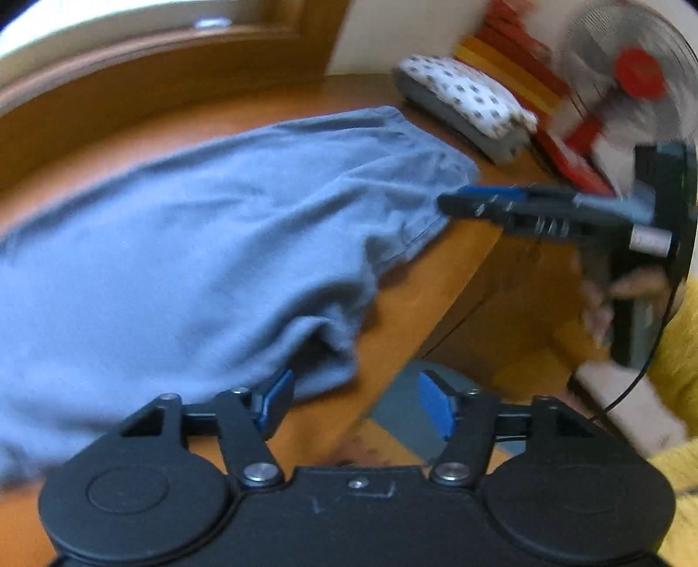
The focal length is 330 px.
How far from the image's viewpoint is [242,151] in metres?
0.259

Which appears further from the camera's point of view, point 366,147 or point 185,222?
point 366,147

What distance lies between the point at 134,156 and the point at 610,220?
369 mm

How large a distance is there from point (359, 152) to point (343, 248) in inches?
5.58

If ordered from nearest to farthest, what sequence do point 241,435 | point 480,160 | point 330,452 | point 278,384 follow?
point 241,435
point 278,384
point 330,452
point 480,160

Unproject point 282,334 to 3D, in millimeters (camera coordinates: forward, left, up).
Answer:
(167, 37, -22)

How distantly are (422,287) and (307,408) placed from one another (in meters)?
0.130

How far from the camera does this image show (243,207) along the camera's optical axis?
219 mm

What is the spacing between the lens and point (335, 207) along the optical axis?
0.234 metres

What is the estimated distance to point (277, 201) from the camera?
22.9 centimetres

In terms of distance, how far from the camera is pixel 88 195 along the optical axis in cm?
17.8

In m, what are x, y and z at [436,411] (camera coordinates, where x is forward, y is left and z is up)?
(0.102, -0.028, -0.041)

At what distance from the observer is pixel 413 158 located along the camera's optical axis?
0.294m

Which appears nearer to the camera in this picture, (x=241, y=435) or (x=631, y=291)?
(x=241, y=435)

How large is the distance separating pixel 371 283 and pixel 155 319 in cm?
13.0

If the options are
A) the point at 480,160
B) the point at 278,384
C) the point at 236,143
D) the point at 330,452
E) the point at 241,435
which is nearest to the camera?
the point at 241,435

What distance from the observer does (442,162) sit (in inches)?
12.50

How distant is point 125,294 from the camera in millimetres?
155

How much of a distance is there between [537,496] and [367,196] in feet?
0.777

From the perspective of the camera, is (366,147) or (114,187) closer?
(114,187)

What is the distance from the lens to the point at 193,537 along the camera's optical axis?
36mm

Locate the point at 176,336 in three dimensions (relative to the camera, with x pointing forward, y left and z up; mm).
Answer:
(153, 94, -24)

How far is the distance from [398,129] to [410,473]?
357mm
